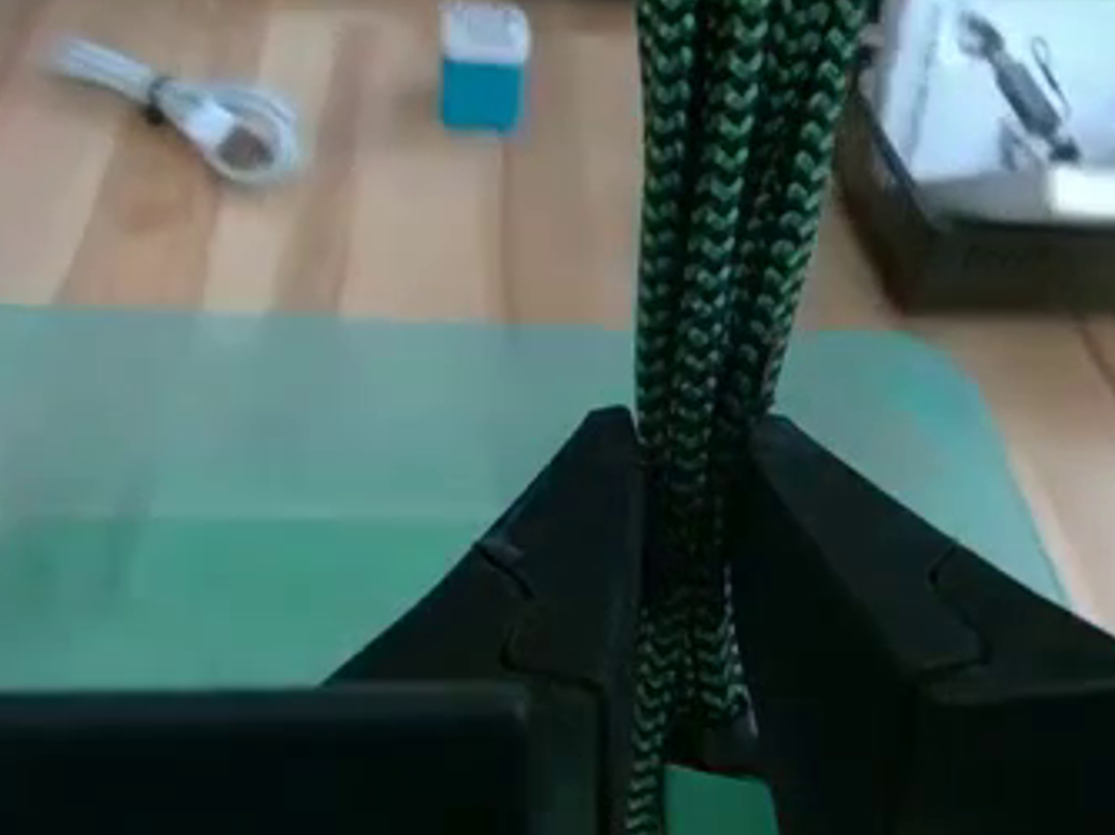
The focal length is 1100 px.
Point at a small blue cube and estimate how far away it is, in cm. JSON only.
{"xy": [482, 25], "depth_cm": 41.9}
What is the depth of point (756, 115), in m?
0.086
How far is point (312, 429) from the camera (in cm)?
28.6
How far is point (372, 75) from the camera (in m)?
0.447
